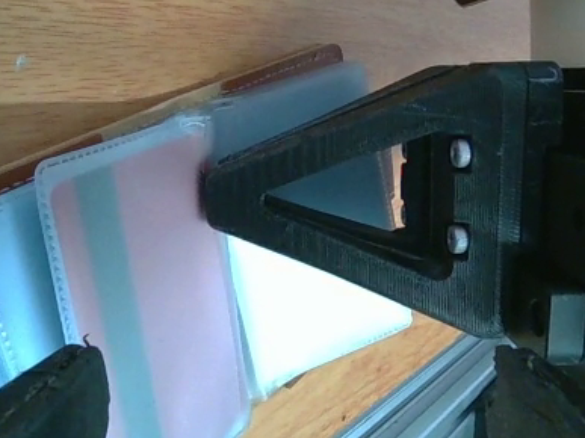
- Depth order question: does pixel [133, 221] come after pixel [238, 339] going away from the camera? True or false?
- false
- Depth order question: does pixel [346, 370] come after pixel [195, 126] going away from the camera? True or false?
- true
- Depth order question: does pixel [118, 357] come after pixel [269, 107] going away from the camera? True or false?
- false
